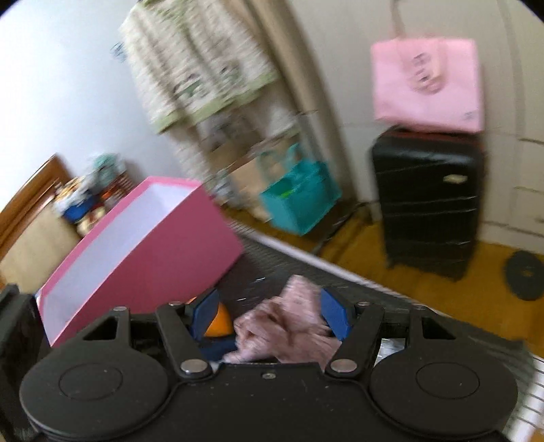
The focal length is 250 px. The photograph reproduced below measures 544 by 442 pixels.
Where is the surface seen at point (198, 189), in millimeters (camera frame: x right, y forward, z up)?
(-76, 267, 51)

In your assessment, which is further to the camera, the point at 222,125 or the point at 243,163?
the point at 222,125

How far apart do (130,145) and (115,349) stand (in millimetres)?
1588

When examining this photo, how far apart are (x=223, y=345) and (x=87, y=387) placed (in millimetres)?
202

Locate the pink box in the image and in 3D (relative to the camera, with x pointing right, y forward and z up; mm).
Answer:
(136, 252), at (-131, 230, -15)

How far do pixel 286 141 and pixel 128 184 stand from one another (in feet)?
2.860

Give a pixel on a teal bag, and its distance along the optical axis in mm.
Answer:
[299,197], 977 mm

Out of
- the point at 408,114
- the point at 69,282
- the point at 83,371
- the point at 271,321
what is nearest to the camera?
the point at 83,371

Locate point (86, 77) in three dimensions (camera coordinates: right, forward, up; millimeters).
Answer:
(-1060, 977, 932)

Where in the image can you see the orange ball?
[219,323]

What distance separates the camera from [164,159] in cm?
147.2

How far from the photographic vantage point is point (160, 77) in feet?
2.471

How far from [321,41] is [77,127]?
4.415ft

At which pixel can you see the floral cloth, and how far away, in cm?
[289, 326], 18.0 cm

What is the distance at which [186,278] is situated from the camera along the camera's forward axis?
0.918ft

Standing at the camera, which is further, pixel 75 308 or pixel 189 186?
pixel 75 308

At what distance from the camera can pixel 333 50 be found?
0.667m

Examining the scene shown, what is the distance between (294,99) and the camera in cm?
106.8

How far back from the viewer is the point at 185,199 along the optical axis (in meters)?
0.258

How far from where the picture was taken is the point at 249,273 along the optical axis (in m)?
0.302

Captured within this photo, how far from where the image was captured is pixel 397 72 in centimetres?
52.2
